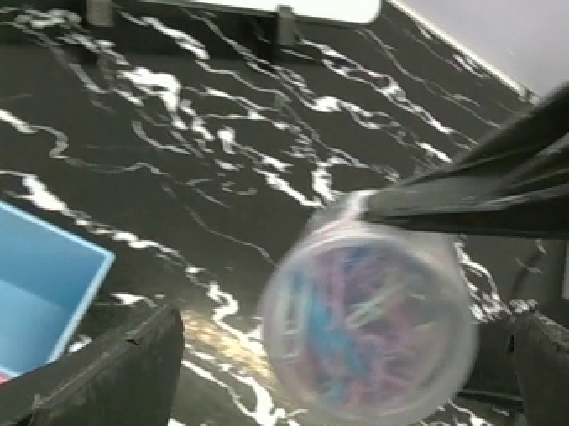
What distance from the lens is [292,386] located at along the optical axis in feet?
0.600

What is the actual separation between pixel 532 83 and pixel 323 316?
0.607 meters

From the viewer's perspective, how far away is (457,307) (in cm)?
17.1

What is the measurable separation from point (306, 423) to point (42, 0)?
343mm

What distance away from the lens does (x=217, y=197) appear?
1.500 feet

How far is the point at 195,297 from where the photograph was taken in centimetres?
41.3

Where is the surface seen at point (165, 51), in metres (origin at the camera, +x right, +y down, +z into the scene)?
(-0.087, -0.120, 0.506)

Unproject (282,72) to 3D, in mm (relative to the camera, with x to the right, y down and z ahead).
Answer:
(0, -114, 545)

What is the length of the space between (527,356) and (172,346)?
0.077 meters

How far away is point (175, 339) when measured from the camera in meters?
0.147

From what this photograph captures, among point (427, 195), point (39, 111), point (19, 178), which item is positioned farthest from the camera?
point (39, 111)

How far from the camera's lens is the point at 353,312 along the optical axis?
177 millimetres

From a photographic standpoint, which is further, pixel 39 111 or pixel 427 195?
pixel 39 111

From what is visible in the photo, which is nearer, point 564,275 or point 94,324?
point 94,324

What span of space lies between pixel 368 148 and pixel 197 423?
26.9cm

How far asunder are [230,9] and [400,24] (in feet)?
0.672

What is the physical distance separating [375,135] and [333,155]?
0.053m

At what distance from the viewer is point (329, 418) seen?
18.4cm

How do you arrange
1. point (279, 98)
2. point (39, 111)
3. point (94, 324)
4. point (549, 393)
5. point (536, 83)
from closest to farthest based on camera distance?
1. point (549, 393)
2. point (94, 324)
3. point (39, 111)
4. point (279, 98)
5. point (536, 83)

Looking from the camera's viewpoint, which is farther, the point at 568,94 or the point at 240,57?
the point at 240,57

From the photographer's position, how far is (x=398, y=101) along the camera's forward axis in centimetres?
58.6

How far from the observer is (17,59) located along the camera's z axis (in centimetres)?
45.1

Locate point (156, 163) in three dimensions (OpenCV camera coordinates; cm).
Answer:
(-8.4, -3.3, 45.2)
